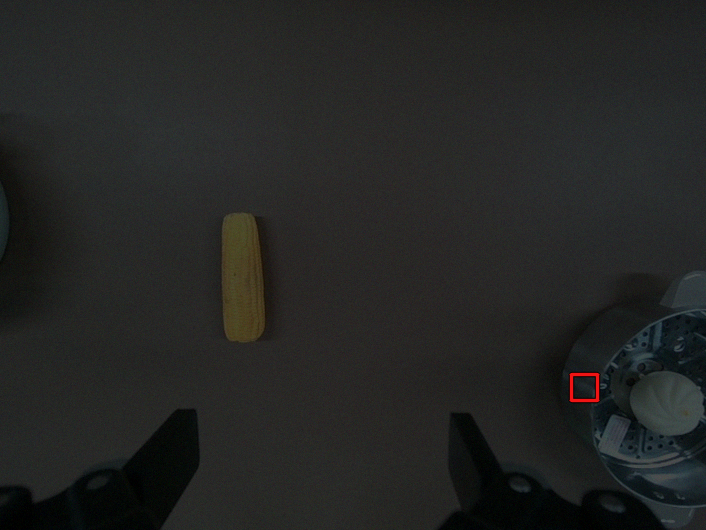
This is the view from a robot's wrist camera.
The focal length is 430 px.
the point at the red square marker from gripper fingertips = 44.5 cm.
